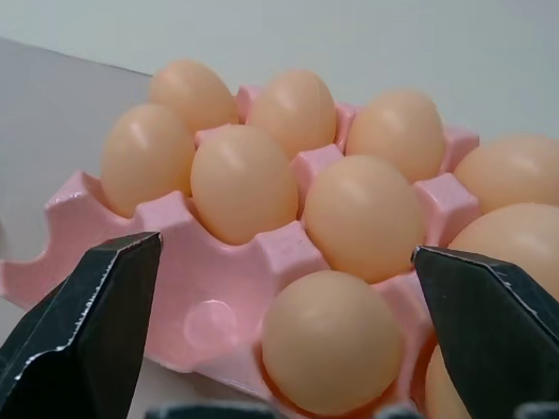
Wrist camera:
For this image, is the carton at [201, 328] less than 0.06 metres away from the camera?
Nope
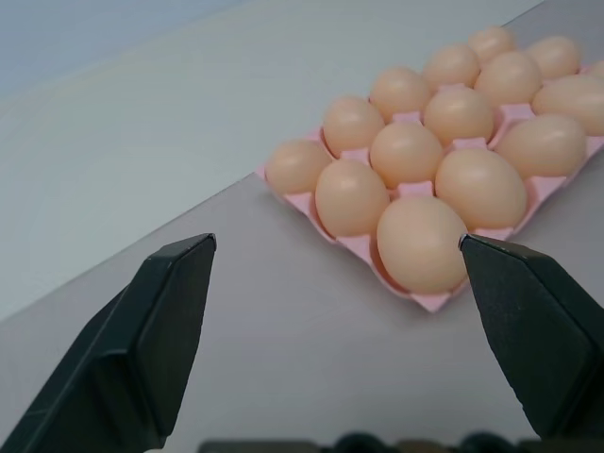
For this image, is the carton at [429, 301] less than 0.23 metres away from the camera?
Yep
